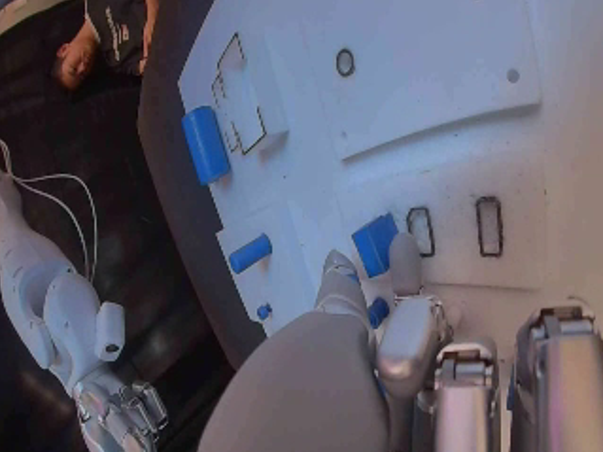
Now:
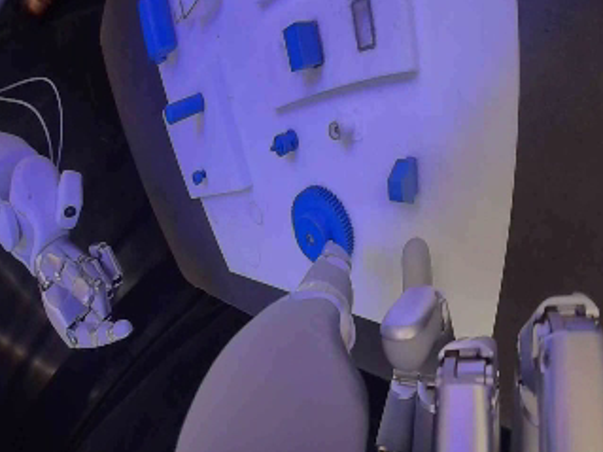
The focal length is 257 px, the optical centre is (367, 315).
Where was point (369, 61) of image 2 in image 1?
[492, 268]
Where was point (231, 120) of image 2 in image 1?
[303, 269]
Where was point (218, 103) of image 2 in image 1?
[286, 246]
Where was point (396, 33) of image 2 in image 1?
[527, 245]
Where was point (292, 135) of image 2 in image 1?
[383, 309]
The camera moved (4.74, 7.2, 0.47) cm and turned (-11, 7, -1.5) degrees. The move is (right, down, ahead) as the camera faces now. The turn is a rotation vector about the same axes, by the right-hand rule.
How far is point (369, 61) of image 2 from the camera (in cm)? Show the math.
Same point in image 1: (492, 268)
Lens distortion: too large to triangulate
Depth by eye ≈ 11.5 cm
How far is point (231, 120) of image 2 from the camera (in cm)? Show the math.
Same point in image 1: (303, 269)
Lens distortion: too large to triangulate
Depth by eye ≈ 19.3 cm
